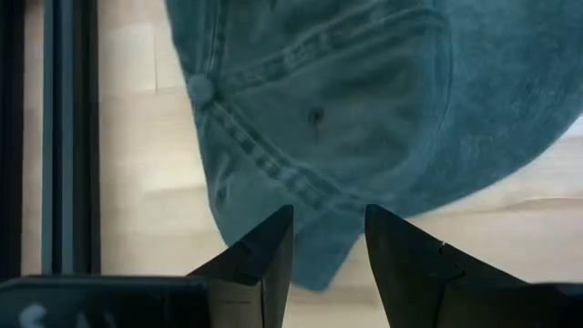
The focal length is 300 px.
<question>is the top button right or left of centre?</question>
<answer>Left.</answer>
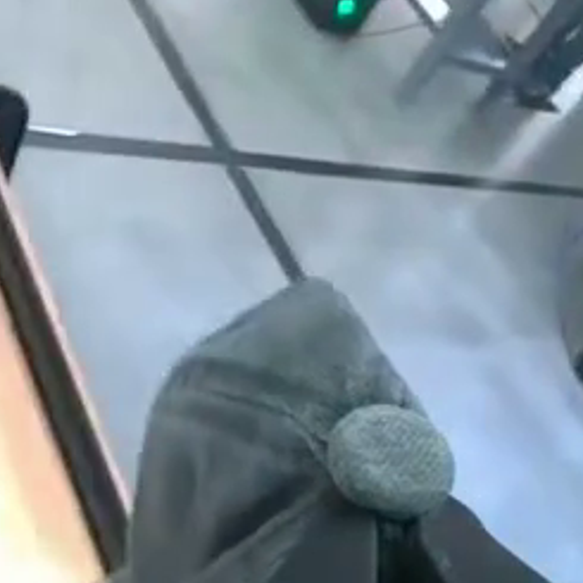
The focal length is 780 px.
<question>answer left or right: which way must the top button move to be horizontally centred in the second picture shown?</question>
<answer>Left.</answer>
